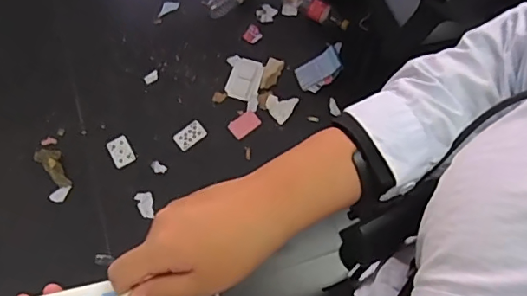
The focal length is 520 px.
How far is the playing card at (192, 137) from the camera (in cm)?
146.6
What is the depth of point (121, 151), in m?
1.45
